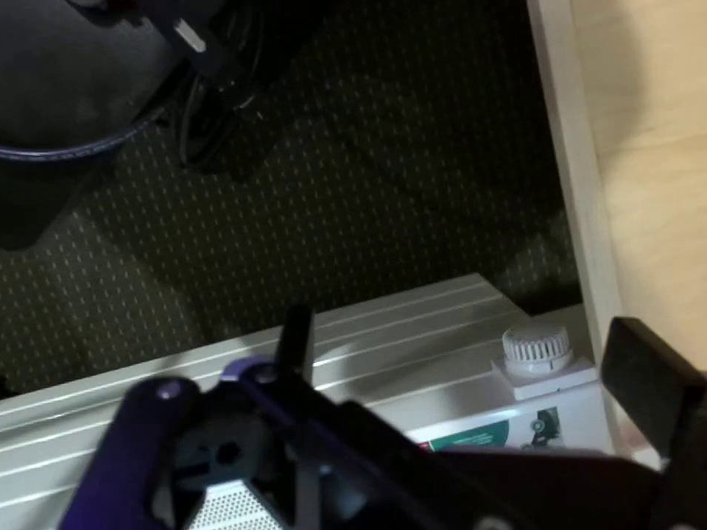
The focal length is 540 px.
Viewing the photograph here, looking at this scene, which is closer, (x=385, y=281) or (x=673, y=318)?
(x=673, y=318)

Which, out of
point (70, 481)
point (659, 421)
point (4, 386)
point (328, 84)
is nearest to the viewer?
point (659, 421)

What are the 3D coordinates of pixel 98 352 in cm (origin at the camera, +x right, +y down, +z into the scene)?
(-53.1, 18.2, 114.3)

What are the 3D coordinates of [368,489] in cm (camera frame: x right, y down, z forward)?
(0.2, 3.4, 8.1)

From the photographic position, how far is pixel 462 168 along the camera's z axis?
1071 mm

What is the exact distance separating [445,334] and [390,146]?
0.470 metres

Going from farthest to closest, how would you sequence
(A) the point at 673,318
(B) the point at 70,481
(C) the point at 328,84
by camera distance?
(C) the point at 328,84
(B) the point at 70,481
(A) the point at 673,318

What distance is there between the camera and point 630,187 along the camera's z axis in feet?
1.115

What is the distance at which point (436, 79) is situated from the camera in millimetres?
1038

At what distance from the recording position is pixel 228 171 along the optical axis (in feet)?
3.513

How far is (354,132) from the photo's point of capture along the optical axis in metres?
1.058

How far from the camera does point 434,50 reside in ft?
3.371

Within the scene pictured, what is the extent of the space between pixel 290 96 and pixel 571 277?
67.3 centimetres

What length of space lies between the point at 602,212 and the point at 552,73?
0.092 m

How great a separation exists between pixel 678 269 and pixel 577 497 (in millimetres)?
321

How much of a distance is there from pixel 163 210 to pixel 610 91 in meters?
0.925

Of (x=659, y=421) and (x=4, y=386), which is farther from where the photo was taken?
(x=4, y=386)

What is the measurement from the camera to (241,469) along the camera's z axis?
116 millimetres

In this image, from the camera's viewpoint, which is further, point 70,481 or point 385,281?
point 385,281

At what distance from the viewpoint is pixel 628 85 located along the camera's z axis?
327 millimetres

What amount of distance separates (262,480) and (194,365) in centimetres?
96.4

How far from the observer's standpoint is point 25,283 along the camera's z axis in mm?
1102

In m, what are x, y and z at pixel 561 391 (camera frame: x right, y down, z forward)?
(0.191, 0.117, 0.490)
